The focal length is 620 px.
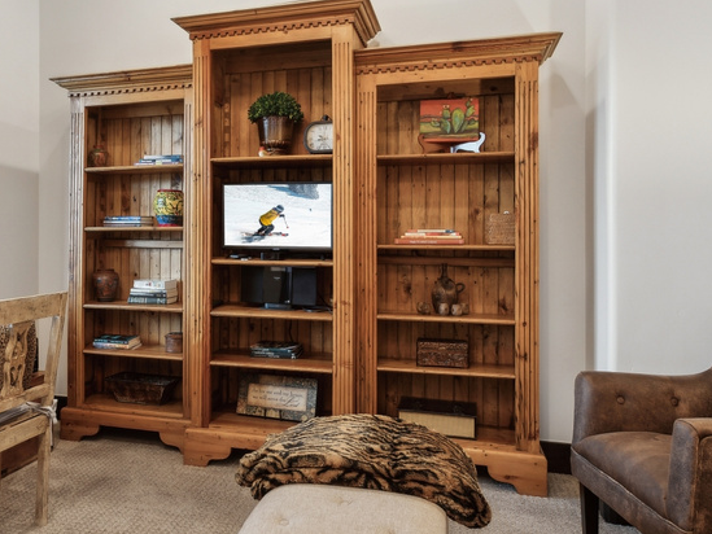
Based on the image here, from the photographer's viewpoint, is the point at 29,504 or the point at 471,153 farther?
the point at 471,153

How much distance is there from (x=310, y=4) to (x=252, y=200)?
100cm

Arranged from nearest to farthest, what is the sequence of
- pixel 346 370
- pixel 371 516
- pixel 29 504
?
1. pixel 371 516
2. pixel 29 504
3. pixel 346 370

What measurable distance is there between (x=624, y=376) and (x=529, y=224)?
0.80 meters

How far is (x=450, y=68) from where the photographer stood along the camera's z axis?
3.05m

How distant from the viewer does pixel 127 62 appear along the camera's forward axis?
12.0 feet

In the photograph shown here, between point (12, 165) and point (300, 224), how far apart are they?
194 centimetres

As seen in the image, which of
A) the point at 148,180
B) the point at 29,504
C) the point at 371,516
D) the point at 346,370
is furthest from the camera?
the point at 148,180

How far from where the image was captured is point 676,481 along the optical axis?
1942mm

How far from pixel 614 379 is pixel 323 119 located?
1781 mm

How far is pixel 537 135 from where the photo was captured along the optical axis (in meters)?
3.02

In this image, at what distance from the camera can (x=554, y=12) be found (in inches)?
132

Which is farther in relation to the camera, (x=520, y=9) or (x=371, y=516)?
(x=520, y=9)

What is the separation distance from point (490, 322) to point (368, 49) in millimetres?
1470

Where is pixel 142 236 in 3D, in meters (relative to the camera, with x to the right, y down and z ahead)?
(-1.33, -0.19, 3.64)

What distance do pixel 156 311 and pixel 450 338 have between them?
64.6 inches

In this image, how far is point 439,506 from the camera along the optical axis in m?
1.85

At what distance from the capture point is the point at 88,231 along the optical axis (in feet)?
11.2

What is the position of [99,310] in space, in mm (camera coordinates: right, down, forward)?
(-1588, 269, 3588)

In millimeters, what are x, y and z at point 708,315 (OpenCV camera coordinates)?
(1437, 195, 2925)

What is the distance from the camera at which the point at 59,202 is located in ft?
12.4

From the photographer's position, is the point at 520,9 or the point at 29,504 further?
the point at 520,9

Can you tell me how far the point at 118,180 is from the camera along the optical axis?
144 inches
